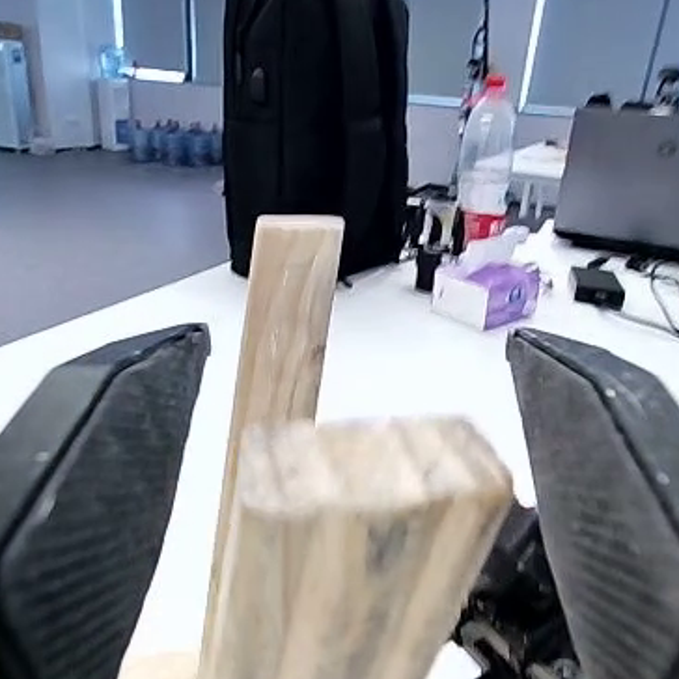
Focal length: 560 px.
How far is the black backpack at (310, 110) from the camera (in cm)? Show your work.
Physical size ~ 25.2 cm
Edge pixels: (224, 110), (405, 110)
Apparent size = 405 - 224 = 181 px
Depth = focal length * physical size / apparent size = 560 * 25.2 / 181 = 78.0 cm
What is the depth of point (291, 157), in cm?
74.3
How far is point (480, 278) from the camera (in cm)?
75.9
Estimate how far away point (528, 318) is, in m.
0.817
